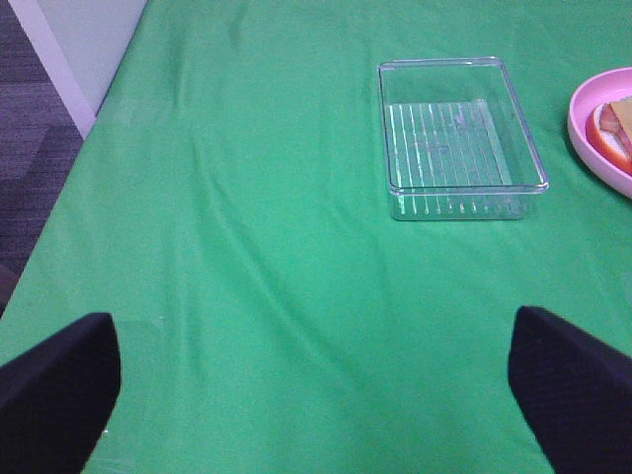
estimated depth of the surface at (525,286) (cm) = 40.3
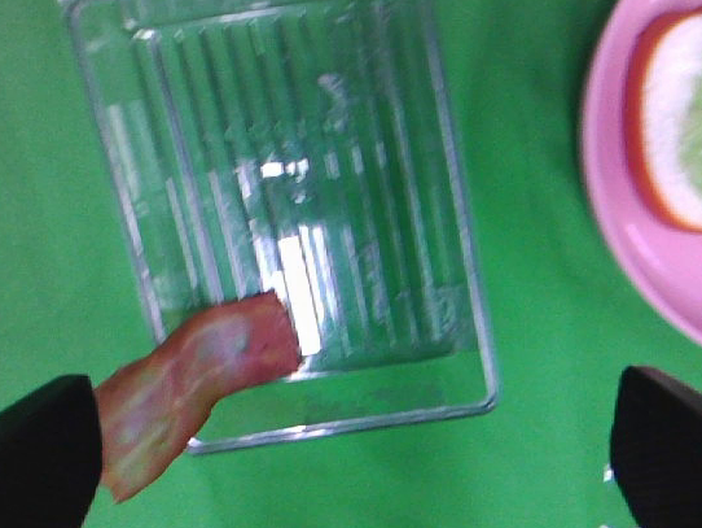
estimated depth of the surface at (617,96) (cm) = 25.7
